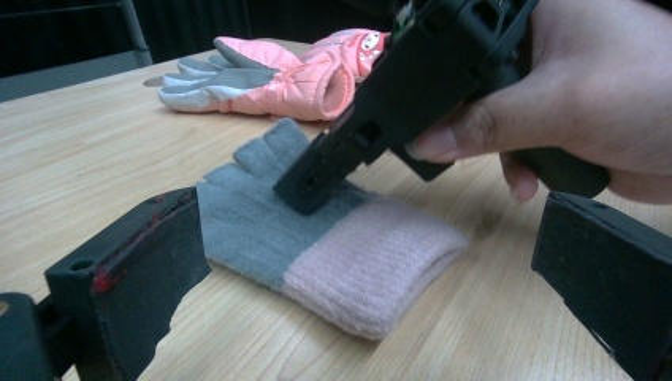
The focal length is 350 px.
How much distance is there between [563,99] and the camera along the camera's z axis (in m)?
0.116

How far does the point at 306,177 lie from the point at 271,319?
68 millimetres

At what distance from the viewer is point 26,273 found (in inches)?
6.87

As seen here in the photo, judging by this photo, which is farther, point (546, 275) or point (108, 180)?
point (108, 180)

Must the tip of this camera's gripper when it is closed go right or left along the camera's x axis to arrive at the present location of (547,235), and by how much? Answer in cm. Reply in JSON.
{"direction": "right", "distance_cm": 4.3}

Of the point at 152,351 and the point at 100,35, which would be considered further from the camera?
the point at 100,35

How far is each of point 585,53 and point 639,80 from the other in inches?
0.73

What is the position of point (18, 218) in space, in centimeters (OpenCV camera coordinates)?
(-19.9, 1.7, 21.3)

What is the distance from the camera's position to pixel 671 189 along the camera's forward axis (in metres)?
0.125

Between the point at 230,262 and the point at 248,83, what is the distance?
0.204m

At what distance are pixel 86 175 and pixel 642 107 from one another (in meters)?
0.317

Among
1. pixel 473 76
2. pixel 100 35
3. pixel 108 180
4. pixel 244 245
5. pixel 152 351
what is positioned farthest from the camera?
pixel 100 35

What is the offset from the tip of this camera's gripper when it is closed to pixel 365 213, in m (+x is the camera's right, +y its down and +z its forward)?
(0.006, 0.004, 0.069)

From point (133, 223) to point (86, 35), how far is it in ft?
5.353

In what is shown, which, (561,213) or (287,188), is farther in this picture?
(287,188)

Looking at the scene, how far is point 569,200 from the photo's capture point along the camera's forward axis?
7.9cm

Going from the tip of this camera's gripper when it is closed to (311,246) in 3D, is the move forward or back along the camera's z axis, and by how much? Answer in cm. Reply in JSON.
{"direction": "forward", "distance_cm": 5.3}

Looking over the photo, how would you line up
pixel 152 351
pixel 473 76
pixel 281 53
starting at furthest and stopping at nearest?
pixel 281 53, pixel 473 76, pixel 152 351

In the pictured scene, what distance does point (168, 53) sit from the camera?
4.669 feet

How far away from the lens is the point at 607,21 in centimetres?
11.5

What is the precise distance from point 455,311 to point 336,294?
5.4 cm

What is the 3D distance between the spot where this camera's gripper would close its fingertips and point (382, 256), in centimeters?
4.6

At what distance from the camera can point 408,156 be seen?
0.504 ft

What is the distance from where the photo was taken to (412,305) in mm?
154

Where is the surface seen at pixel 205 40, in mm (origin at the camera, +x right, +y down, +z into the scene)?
(-548, -629, 1432)

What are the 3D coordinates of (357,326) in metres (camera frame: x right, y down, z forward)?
(0.008, 0.053, 0.134)

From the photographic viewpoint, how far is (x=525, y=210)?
0.208 metres
